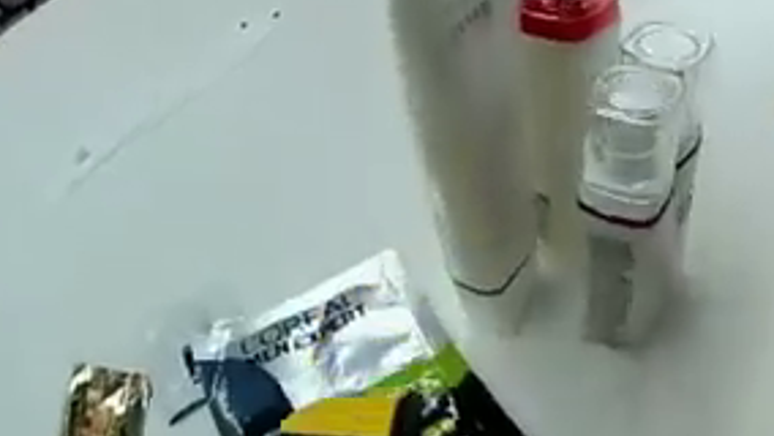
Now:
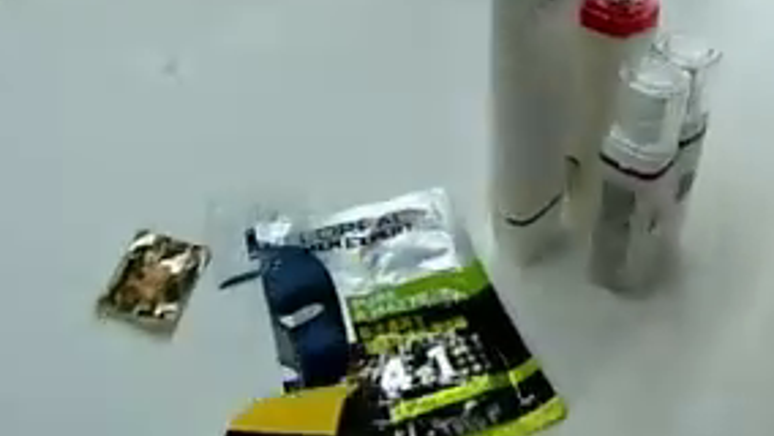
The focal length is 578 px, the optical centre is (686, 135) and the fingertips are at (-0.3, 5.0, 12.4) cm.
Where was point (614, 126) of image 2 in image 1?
[590, 162]
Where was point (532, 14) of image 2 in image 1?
[455, 35]
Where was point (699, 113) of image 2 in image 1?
[693, 123]
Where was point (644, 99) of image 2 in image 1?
[626, 127]
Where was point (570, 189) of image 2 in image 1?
[544, 233]
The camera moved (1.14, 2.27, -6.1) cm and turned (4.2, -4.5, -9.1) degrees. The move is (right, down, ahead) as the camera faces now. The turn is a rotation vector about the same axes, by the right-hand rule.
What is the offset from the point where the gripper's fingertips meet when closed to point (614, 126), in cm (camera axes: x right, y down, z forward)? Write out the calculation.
Same point in image 1: (590, 162)
Lens distortion: small
Corrected for the turn = (590, 162) rotated by (-4.2, 4.5, 9.1) degrees = (629, 192)
Parallax in y = 192 - 126 = 66 px
Pixels from centre = 192 - 135 = 57 px
Depth = (focal length × move down - pixels from centre × move ahead) / parallax = (578 × 2.27 - 57 × (-6.1)) / 66 = (1312.06 - (-347.7)) / 66 = 1659.76 / 66 = 25.1 cm
Right of the camera = (x - centre x) × depth / focal length = (614 - 686) × 25.1 / 578 = -3.1 cm
Down from the camera = (y - centre y) × depth / focal length = (126 - 135) × 25.1 / 578 = -0.4 cm
From the fingertips = (right, down, depth) - fingertips = (-3.1, -0.4, 25.1) - (-0.3, 5.0, 12.4) = (-2.8, -5.4, 12.7) cm
Is that point where the fingertips would close? no
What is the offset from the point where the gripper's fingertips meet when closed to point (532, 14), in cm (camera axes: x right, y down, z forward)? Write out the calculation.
Same point in image 1: (455, 35)
Lens distortion: large, but it mostly cancels out here
Corrected for the turn = (455, 35) rotated by (-4.2, 4.5, 9.1) degrees = (523, 50)
Parallax in y = 50 - 14 = 36 px
Pixels from centre = 50 - 135 = -85 px
Depth = (focal length × move down - pixels from centre × move ahead) / parallax = (578 × 2.27 - (-85) × (-6.1)) / 36 = (1312.06 - 518.5) / 36 = 793.56 / 36 = 22.0 cm
Right of the camera ≈ -6.1 cm
Down from the camera ≈ -4.8 cm
From the fingertips = (right, down, depth) - fingertips = (-6.1, -4.8, 22.0) - (-0.3, 5.0, 12.4) = (-5.8, -9.8, 9.6) cm
Is that point where the fingertips would close? no
